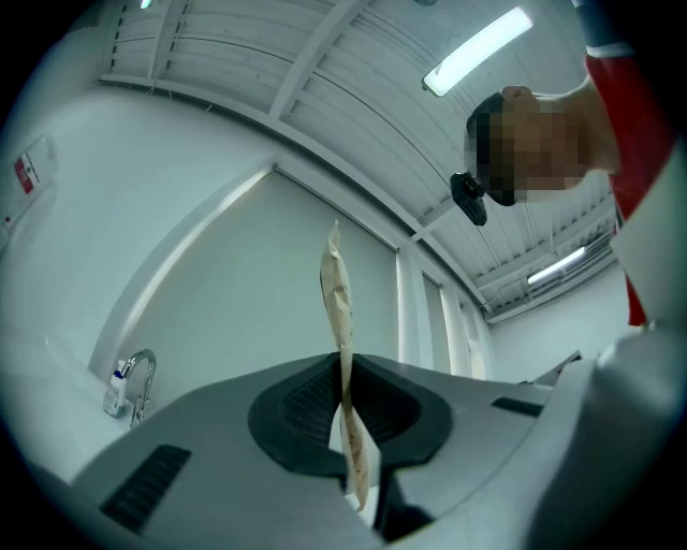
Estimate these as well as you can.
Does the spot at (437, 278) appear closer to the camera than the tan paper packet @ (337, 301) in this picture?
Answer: no
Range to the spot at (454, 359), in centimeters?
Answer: The spot at (454, 359) sits about 155.6 cm away.
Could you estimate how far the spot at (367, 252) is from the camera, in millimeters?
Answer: Maybe 1464 mm.
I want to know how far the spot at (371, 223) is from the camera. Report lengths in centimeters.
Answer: The spot at (371, 223) sits about 159.5 cm away.
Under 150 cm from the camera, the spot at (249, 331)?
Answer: yes
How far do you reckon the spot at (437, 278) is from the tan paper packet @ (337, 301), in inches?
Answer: ~93.7 in
